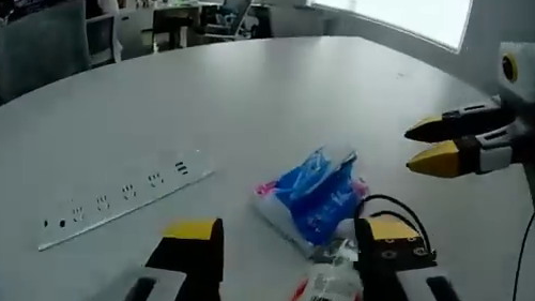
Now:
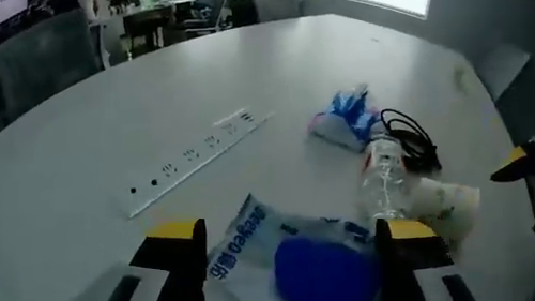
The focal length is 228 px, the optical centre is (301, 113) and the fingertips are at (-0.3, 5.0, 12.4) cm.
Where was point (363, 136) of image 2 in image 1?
[321, 235]
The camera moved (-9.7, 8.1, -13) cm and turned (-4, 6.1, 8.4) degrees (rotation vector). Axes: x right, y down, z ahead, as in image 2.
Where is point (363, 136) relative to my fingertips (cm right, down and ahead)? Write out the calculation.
In image 1: (321, 235)
Lens distortion: too large to triangulate
Depth by eye ~ 35.0 cm
Right of the camera ~ 9.7 cm
Down from the camera ~ 3.7 cm
Offset = (right, down, depth) - fingertips = (9.7, 3.7, 35.0) - (-0.3, 5.0, 12.4) = (10.0, -1.3, 22.6) cm
Between the fingers? no
